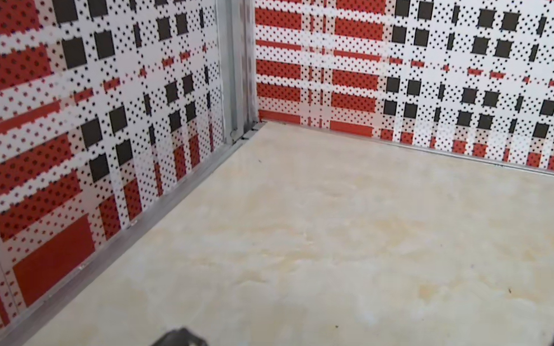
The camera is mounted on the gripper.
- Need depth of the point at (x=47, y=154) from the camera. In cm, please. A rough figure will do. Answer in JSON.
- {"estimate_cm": 36}
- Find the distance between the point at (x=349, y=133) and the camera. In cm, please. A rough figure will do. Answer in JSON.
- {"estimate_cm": 59}
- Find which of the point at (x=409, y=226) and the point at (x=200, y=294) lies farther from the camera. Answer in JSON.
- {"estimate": "point at (x=409, y=226)"}
